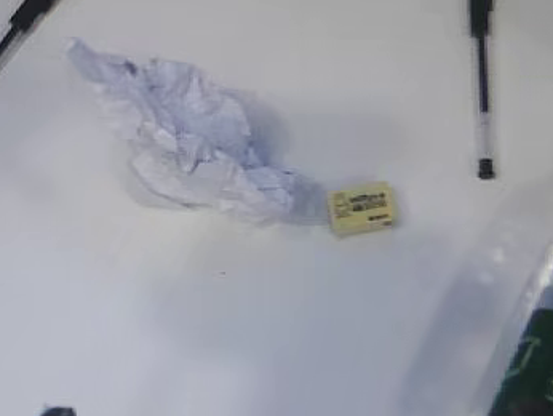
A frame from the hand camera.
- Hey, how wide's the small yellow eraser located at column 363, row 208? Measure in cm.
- 2.4 cm
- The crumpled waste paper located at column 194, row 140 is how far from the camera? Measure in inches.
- 14.3 in
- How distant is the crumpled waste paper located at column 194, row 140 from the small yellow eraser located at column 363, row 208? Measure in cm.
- 9.2 cm
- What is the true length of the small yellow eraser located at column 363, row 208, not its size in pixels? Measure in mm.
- 34 mm
